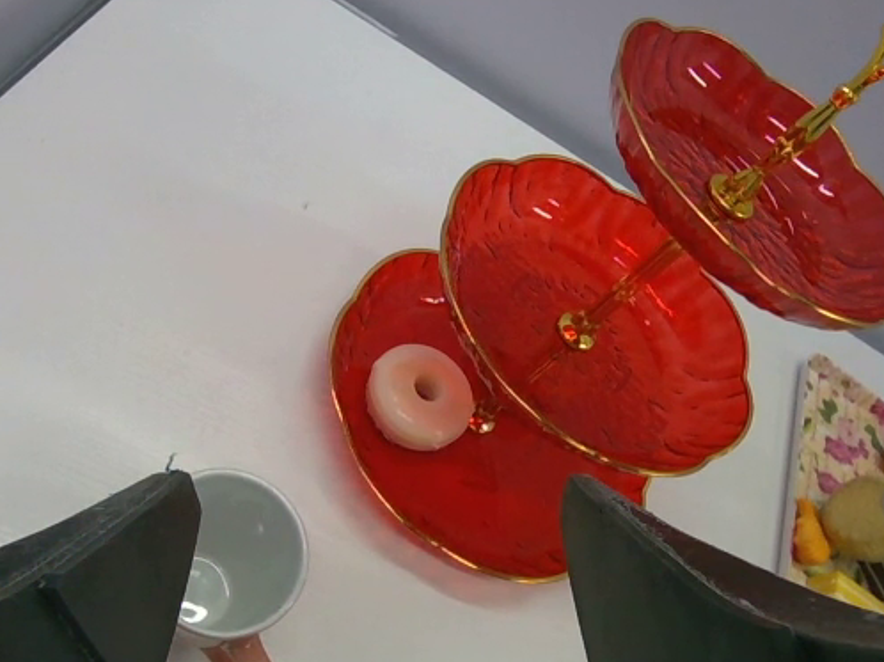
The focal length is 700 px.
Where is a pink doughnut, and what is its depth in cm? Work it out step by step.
Location: (421, 403)
Endpoints: (394, 348), (443, 444)
Size in pixels = sqrt((443 - 394)^2 + (444 - 348)^2) = 108 px
True size: about 6.7 cm
Distance from the camera = focal length * true size / size in pixels = 700 * 6.7 / 108 = 43.4 cm
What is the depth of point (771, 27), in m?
0.560
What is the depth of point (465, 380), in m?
0.442
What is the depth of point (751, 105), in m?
0.305
